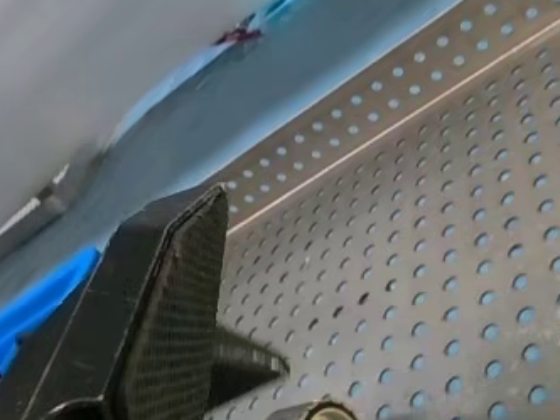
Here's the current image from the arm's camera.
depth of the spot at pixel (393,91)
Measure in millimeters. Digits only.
366
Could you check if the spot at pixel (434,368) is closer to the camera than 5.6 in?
No.
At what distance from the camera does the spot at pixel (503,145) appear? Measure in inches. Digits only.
11.4
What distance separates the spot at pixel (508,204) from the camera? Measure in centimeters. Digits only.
26.1
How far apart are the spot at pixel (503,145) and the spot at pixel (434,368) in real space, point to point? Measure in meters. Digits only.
0.109
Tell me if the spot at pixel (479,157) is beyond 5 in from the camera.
Yes.
